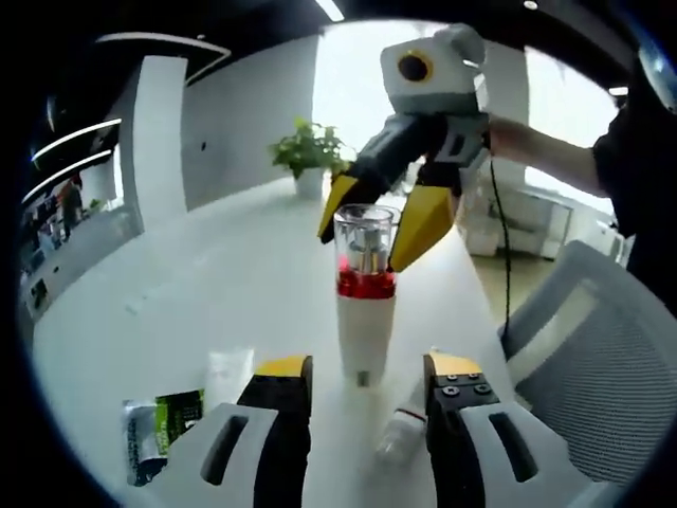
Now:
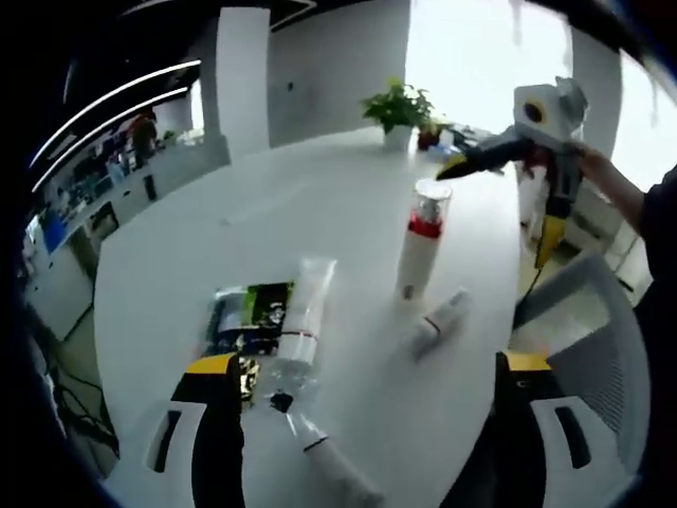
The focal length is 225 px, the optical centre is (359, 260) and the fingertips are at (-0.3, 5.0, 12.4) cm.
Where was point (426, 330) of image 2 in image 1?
[409, 426]
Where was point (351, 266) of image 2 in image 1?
[276, 352]
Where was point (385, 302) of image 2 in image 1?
[333, 394]
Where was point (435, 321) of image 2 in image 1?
[414, 409]
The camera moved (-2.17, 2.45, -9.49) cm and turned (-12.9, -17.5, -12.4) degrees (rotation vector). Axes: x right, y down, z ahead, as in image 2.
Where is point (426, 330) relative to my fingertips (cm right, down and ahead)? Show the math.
Same point in image 1: (409, 426)
Lens distortion: too large to triangulate
Depth by eye ≈ 24.1 cm
Right of the camera ≈ 7.7 cm
Down from the camera ≈ 8.0 cm
Offset = (right, down, depth) - fingertips = (7.7, 8.0, 24.1) - (-0.3, 5.0, 12.4) = (8.0, 3.0, 11.7) cm
If I closed now, would that point be between the fingertips? no
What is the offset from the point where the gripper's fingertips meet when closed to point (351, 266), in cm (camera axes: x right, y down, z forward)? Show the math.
Same point in image 1: (276, 352)
Lens distortion: too large to triangulate
Depth by eye ≈ 35.8 cm
Right of the camera = (x - centre x) · depth / focal length = (351 - 359) · 35.8 / 225 = -1.3 cm
Down from the camera = (y - centre y) · depth / focal length = (266 - 260) · 35.8 / 225 = 1.0 cm
Offset = (right, down, depth) - fingertips = (-1.3, 1.0, 35.8) - (-0.3, 5.0, 12.4) = (-1.0, -4.0, 23.4) cm
If I closed now, would that point be between the fingertips? no
